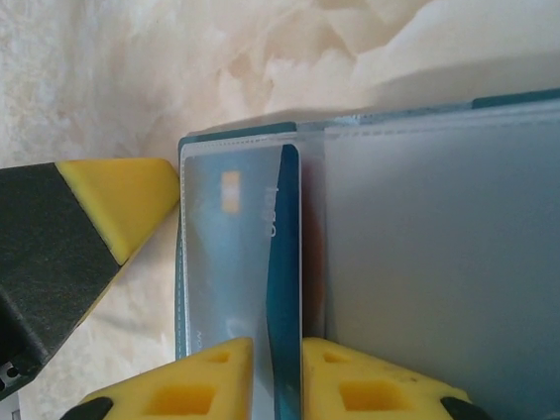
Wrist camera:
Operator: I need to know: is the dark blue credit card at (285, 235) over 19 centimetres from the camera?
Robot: No
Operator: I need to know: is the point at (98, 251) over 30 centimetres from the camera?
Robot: No
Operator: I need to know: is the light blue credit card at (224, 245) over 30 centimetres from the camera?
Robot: No
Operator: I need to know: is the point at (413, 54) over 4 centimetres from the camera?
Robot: Yes
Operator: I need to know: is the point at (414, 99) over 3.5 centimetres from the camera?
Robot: Yes
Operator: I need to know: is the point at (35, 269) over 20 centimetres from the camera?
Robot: No
